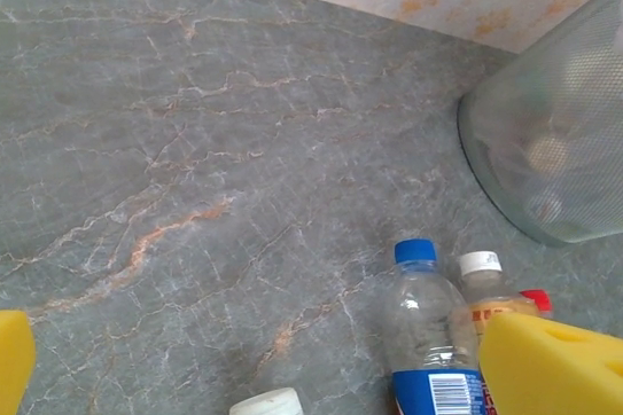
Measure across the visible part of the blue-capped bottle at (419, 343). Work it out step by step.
Physical size ~ 5.9 cm
Edges: (387, 348), (475, 335)
Size in pixels = sqrt((475 - 387)**2 + (348 - 335)**2) = 89 px
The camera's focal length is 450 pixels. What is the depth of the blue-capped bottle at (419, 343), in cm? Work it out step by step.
Depth = focal length * physical size / size in pixels = 450 * 5.9 / 89 = 29.8 cm
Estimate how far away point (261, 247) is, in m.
0.33
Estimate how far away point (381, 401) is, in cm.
31.8
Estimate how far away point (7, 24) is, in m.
0.31
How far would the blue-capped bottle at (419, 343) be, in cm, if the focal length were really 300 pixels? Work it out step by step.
Depth = focal length * physical size / size in pixels = 300 * 5.9 / 89 = 19.9 cm
